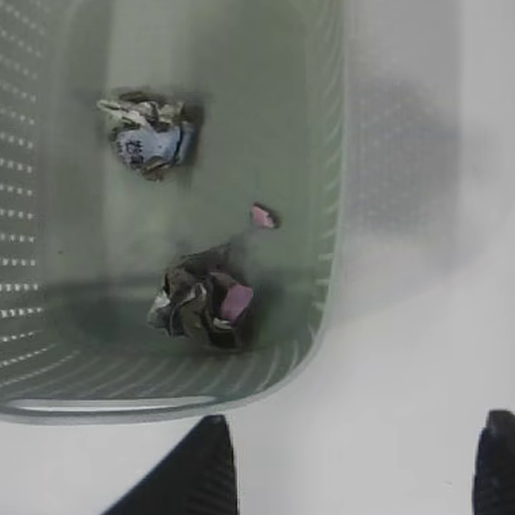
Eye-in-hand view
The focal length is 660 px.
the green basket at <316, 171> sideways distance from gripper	Left by 1.2 centimeters
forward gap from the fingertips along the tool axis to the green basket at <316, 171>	19.8 centimeters
